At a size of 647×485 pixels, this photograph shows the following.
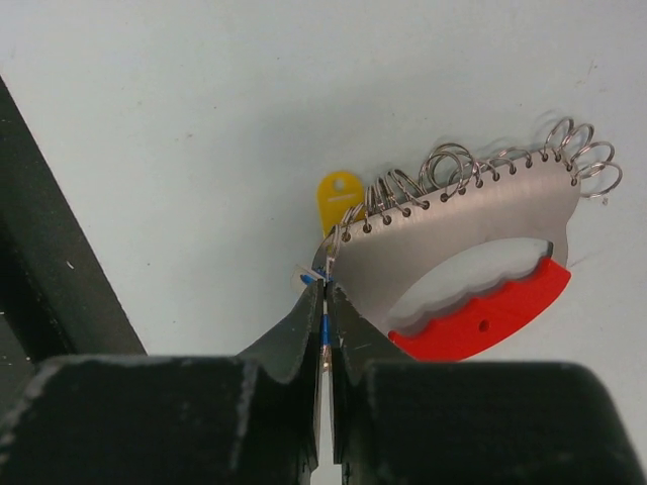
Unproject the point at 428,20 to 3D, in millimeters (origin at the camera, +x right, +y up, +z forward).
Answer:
(46, 103, 180)

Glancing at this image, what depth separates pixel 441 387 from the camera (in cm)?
3.3

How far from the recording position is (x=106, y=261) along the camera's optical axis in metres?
0.172

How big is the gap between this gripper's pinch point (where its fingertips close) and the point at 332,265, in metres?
0.032

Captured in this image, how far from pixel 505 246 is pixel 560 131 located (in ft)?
0.214

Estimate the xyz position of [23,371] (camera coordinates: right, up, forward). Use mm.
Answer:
(-133, -55, 171)

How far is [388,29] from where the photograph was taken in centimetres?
17.8

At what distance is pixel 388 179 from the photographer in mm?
187

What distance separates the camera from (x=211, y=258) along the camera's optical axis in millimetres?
180

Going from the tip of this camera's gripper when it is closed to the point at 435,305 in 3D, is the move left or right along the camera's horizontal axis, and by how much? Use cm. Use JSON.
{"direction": "right", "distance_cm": 5.7}

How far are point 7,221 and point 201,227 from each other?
8.0 cm

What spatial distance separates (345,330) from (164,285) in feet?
0.375

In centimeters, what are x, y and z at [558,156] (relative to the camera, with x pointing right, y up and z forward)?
(11.8, 4.5, 20.0)

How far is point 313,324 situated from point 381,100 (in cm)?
12.3

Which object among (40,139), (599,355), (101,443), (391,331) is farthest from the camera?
(599,355)

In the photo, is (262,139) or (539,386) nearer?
(539,386)

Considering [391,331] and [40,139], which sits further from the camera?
[391,331]

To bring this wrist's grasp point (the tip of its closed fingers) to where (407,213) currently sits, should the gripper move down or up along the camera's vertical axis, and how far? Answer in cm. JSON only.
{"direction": "up", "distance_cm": 3.1}

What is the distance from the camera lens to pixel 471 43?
0.186m

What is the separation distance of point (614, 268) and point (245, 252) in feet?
0.676

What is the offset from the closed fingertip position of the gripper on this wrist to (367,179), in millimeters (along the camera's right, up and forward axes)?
(20, 48, 38)

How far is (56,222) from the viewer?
0.168 metres

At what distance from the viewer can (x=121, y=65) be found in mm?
160

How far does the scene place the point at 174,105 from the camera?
0.167 meters

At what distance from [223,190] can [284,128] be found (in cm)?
3.9

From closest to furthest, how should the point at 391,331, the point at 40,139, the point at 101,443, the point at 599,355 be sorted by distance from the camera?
1. the point at 101,443
2. the point at 40,139
3. the point at 391,331
4. the point at 599,355
